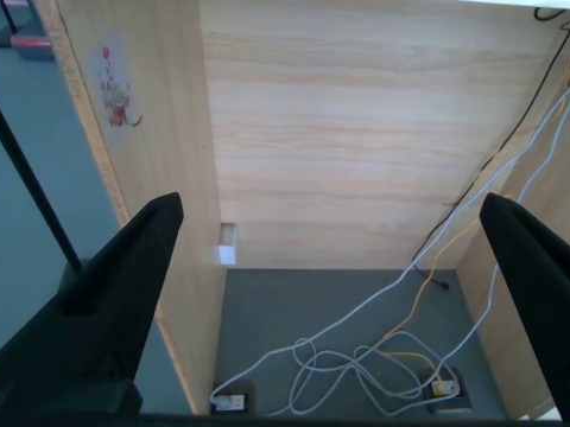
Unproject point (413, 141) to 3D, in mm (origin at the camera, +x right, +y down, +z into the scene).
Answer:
(296, -162, 900)

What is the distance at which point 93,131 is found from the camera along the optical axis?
30.0 centimetres

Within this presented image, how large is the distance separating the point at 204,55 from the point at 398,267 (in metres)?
0.831

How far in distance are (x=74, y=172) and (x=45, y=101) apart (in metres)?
0.483

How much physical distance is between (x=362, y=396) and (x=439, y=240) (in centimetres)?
48.4

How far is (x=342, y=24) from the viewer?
72.0 cm

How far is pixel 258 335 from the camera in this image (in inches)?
42.21

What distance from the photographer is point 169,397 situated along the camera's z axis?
1.065 m

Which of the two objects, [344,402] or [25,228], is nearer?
[344,402]

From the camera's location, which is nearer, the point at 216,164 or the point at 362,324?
the point at 216,164

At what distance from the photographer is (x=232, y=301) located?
112.9cm

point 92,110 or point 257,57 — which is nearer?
point 92,110

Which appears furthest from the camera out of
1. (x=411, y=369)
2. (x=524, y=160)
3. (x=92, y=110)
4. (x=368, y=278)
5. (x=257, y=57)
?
(x=368, y=278)

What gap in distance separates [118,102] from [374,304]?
975mm

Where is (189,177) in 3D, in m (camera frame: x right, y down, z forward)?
(-0.147, -0.055, 0.633)

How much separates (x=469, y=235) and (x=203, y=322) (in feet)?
2.549

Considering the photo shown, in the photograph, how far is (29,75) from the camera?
1.882 metres

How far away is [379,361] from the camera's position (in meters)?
1.042

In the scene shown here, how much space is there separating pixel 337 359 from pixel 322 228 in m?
0.351

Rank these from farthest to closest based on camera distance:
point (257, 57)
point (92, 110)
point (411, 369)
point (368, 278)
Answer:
point (368, 278) → point (411, 369) → point (257, 57) → point (92, 110)

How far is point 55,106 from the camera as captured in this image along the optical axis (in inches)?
69.30

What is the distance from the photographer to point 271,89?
80.3 centimetres

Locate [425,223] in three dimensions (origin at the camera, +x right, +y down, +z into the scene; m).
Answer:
(0.395, 0.031, 1.093)
